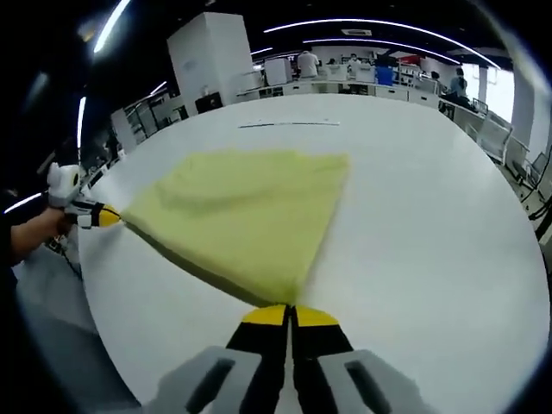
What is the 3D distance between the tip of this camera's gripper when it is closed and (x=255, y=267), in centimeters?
4.2

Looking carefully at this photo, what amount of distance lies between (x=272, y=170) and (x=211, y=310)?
190 mm

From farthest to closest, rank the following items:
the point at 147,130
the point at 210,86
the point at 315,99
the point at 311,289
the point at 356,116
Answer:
1. the point at 147,130
2. the point at 210,86
3. the point at 315,99
4. the point at 356,116
5. the point at 311,289

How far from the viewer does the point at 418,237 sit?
0.137 metres

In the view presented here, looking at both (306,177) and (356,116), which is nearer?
(306,177)

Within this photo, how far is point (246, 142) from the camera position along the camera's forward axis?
368 mm

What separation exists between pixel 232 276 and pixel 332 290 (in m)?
0.080

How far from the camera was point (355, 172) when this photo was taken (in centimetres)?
22.4

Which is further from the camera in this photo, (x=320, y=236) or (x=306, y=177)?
(x=306, y=177)

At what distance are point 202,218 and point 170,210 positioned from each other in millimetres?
71

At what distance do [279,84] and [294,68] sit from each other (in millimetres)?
2455

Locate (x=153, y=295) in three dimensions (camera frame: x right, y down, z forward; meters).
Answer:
(-0.135, 0.077, 0.137)

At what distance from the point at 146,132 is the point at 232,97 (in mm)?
4424

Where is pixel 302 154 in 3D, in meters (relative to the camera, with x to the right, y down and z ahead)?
(0.026, -0.103, 0.272)

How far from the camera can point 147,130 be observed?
13.879 feet

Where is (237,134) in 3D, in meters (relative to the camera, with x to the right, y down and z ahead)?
(-0.130, -0.232, 0.439)

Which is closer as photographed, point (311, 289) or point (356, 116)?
point (311, 289)

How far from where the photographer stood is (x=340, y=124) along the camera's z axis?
1.229 ft

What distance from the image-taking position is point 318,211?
0.574ft

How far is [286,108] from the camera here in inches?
23.21

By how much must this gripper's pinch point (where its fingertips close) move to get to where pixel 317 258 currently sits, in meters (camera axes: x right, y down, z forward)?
(0.015, -0.024, 0.016)

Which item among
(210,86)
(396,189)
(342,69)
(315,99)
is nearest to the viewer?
(396,189)

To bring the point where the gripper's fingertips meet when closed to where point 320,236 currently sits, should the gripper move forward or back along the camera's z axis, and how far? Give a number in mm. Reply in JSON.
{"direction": "forward", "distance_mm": 27}

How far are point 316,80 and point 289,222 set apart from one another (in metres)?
2.388

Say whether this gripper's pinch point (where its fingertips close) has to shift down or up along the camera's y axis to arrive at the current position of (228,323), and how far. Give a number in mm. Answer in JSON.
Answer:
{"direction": "down", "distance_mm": 22}

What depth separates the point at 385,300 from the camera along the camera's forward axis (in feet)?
0.355

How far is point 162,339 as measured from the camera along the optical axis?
0.343ft
